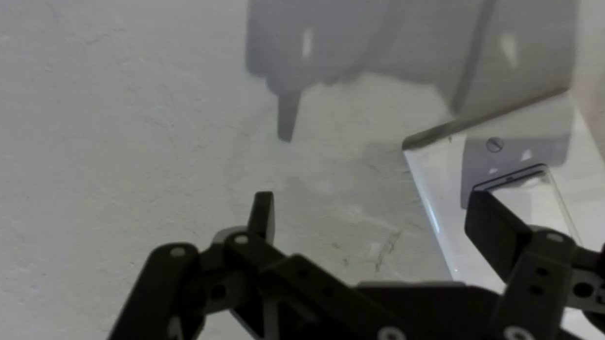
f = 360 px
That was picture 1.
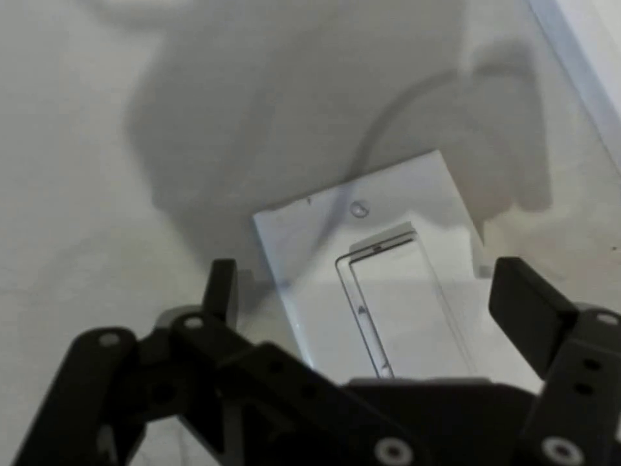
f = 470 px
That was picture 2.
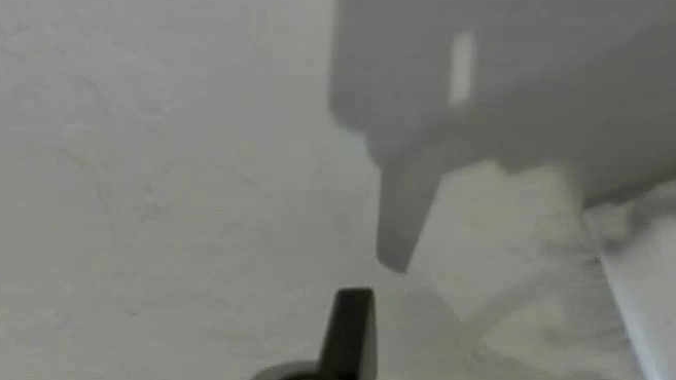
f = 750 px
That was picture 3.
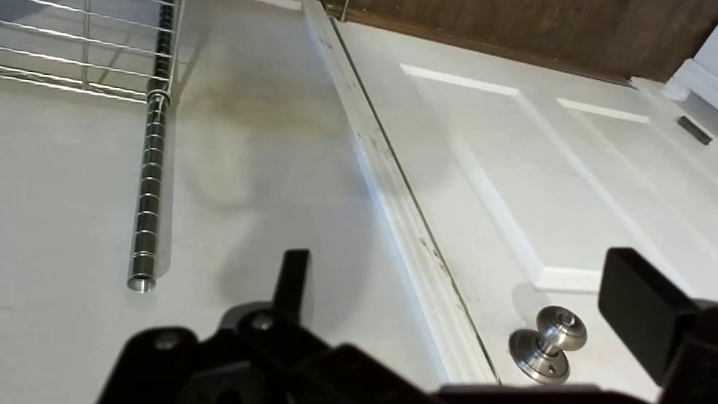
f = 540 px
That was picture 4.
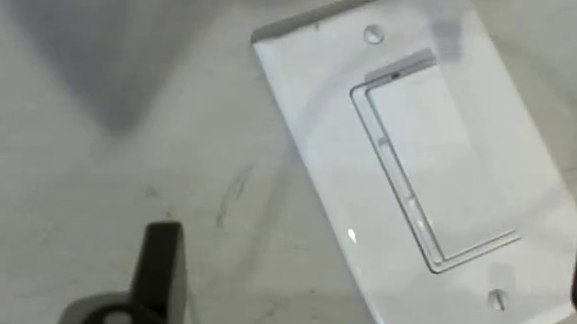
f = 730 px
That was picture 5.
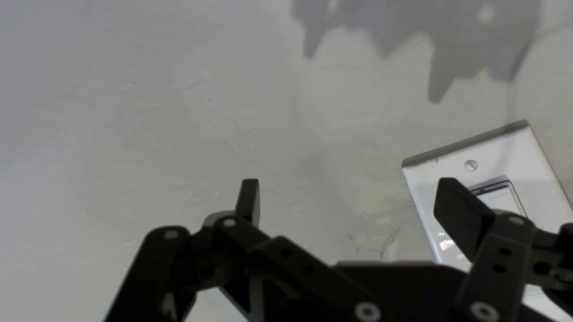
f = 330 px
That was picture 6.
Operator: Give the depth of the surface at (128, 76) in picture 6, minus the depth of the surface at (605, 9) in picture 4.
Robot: -861 millimetres
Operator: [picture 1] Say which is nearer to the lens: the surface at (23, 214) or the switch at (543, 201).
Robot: The switch at (543, 201)
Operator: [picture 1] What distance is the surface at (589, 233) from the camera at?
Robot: 151 millimetres
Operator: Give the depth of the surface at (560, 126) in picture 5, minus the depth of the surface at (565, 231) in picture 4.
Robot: -358 millimetres
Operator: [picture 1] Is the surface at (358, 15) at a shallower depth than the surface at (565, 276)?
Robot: Nope
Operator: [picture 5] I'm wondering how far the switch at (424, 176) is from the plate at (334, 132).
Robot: 32 millimetres
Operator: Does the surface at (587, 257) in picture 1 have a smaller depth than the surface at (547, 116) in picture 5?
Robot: Yep
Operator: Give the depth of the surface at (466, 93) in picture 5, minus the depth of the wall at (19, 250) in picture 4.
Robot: -113 millimetres
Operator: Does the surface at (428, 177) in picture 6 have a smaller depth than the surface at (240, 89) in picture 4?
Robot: Yep
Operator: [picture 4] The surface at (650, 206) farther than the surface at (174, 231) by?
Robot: 324 millimetres
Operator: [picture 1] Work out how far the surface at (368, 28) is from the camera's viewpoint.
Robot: 183 millimetres
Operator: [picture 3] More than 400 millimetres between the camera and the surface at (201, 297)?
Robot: Nope
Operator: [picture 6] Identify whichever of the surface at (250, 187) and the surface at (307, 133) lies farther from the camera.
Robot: The surface at (307, 133)
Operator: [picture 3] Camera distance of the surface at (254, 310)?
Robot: 191 millimetres
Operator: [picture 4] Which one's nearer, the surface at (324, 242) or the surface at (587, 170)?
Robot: The surface at (324, 242)
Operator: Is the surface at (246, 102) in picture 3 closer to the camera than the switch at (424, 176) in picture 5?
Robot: Yep
